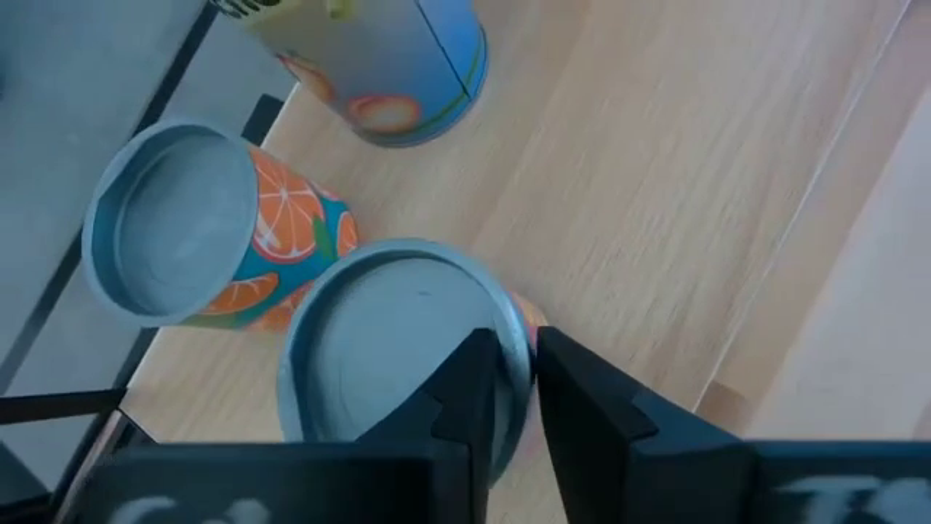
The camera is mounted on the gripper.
### In image coordinates where x increases rightward, what sign, positive or negative, does the horizontal displacement from the blue-label can @ <400, 66> to the orange-label can @ <191, 235> have?
(A) negative (B) positive
A

### Taking the orange-label can @ <191, 235> as zero, is the gripper's sideways error toward the camera's right or left?
(A) right (B) left
A

